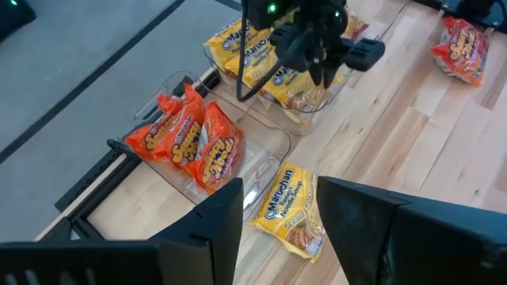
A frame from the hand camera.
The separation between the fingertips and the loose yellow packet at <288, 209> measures 30.2 centimetres.
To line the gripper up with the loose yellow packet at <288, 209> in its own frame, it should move 4.0 centimetres right and 17.5 centimetres down.
